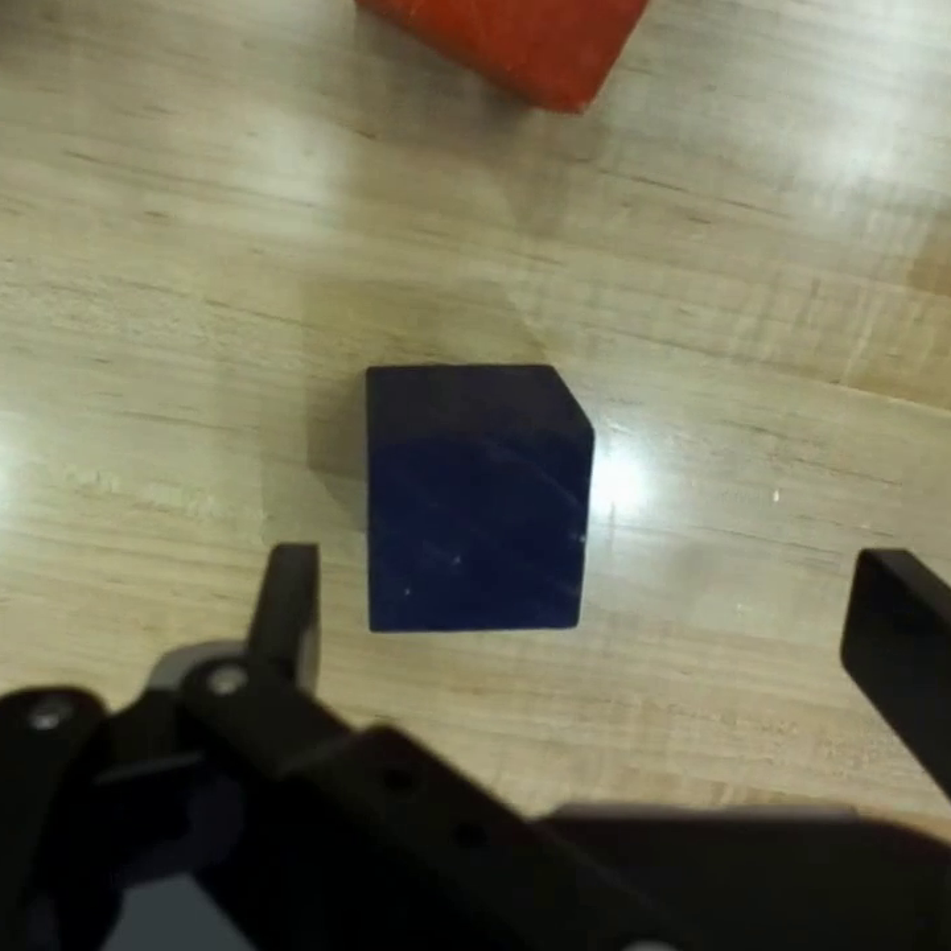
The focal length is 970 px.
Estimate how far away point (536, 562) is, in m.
0.224
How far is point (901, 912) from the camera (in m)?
0.083
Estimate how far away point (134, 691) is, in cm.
29.2
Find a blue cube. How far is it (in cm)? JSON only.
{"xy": [477, 513], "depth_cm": 22.0}
